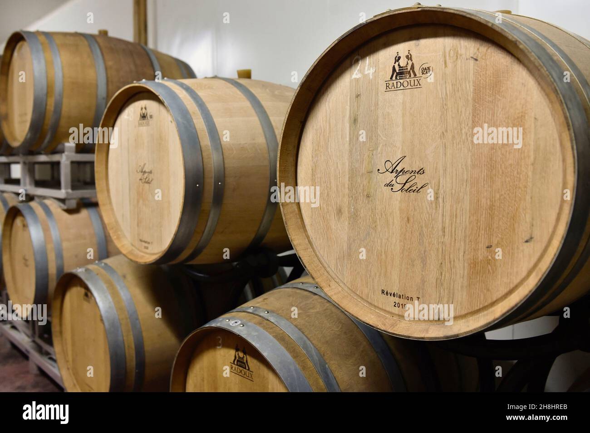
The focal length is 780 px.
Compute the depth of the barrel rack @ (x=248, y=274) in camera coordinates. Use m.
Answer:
2.34
